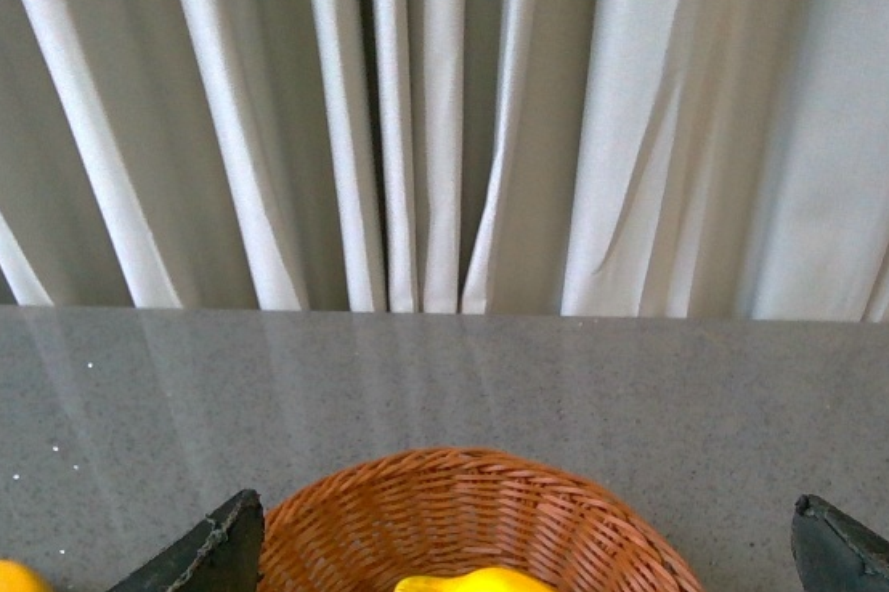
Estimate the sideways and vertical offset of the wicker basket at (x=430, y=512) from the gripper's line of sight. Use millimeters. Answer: left 34, then down 183
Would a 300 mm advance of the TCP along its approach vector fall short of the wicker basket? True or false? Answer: false
